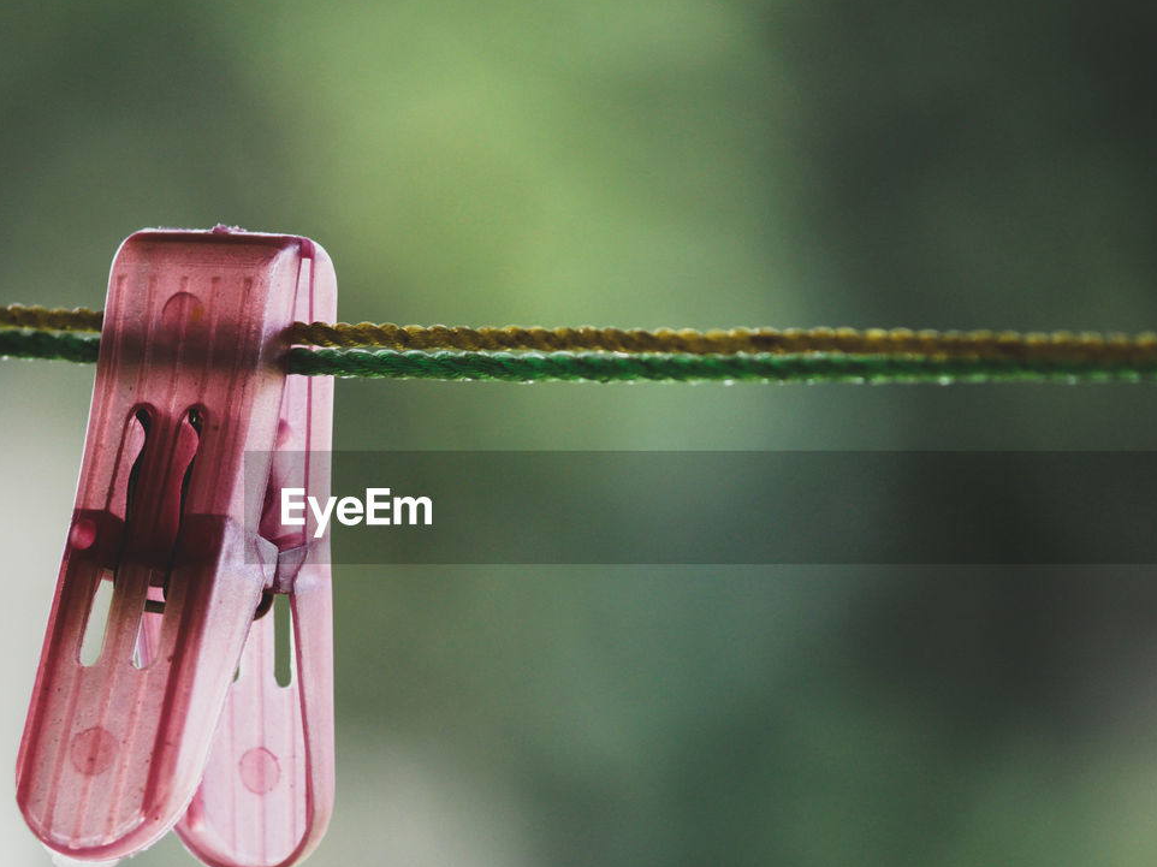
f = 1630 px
Need the plastic clothespin at column 193, row 574's length.
[1] 0.129 metres [2] 0.070 metres
=> 2
